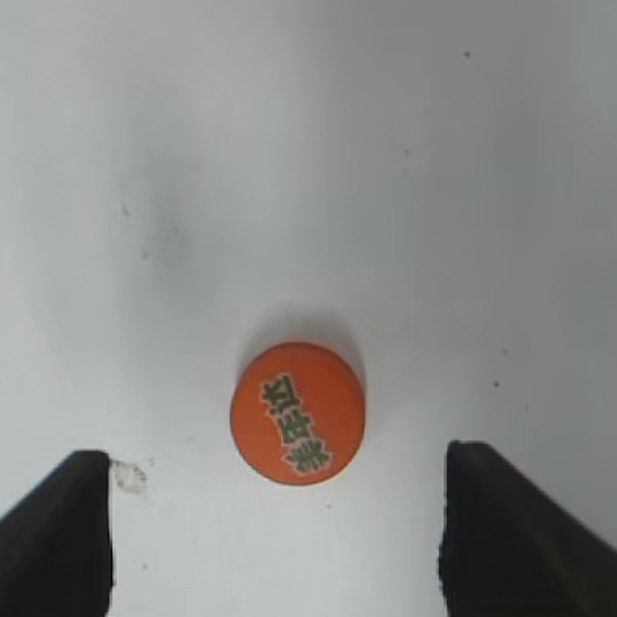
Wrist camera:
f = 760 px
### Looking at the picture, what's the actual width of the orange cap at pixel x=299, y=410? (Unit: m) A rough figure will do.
0.03 m

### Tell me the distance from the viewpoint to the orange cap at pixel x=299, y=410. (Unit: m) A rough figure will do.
0.15 m

